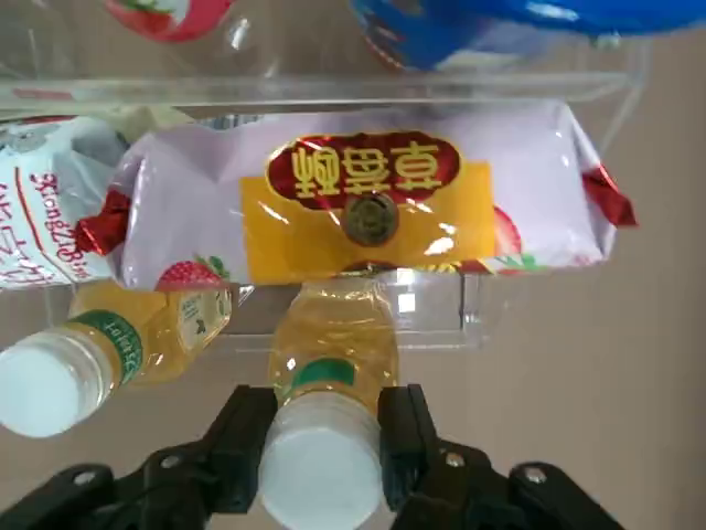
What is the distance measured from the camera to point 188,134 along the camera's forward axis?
0.14 metres

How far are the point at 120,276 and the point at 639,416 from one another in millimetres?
394

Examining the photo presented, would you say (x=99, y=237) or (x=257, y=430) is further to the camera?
(x=99, y=237)

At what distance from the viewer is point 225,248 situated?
0.448 feet

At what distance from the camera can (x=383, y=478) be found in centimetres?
11.3

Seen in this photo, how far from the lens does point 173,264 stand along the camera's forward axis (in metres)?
0.14

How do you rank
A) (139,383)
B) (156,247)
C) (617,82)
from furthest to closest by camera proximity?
1. (617,82)
2. (139,383)
3. (156,247)

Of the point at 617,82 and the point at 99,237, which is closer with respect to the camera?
the point at 99,237

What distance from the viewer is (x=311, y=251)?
0.455 feet

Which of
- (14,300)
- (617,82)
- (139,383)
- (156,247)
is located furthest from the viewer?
(14,300)

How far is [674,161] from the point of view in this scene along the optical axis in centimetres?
30.8

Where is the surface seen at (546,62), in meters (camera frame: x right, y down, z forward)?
(0.131, -0.143, 0.292)

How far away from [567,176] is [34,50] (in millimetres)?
342

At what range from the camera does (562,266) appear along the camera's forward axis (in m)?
0.15

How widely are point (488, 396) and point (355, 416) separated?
25.5cm

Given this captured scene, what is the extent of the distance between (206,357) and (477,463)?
0.904 ft

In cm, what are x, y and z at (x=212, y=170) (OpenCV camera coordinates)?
(-4.6, -3.2, 13.5)

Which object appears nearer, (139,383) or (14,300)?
(139,383)

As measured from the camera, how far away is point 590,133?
30.3 centimetres

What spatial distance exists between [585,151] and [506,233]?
1.60 inches

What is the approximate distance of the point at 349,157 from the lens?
13.7cm

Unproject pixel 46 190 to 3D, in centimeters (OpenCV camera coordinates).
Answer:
(-10.3, -2.6, 14.1)

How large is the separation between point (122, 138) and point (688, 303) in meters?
0.40
